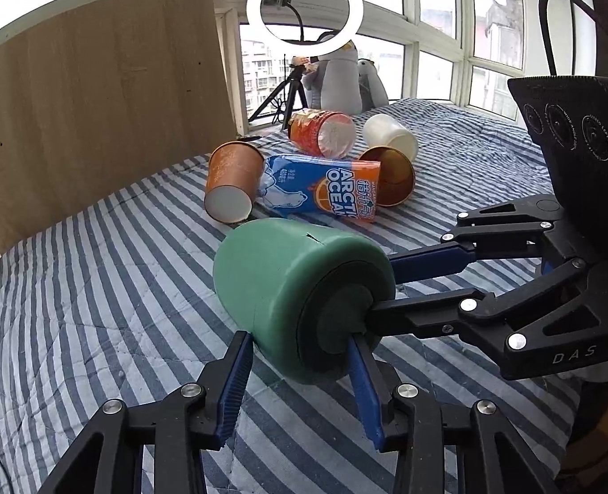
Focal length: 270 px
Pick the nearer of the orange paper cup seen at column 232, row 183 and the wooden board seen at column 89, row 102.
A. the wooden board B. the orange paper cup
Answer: B. the orange paper cup
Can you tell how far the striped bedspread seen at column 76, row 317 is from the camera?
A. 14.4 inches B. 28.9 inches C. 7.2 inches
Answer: C. 7.2 inches
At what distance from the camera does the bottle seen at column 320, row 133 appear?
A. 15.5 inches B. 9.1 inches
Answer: A. 15.5 inches
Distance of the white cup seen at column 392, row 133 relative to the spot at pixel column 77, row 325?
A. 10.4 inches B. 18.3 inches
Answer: B. 18.3 inches
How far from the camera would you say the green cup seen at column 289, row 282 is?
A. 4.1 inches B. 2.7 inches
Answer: A. 4.1 inches
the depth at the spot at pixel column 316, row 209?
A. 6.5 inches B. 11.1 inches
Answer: B. 11.1 inches
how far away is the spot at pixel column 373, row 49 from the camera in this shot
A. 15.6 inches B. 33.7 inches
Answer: B. 33.7 inches
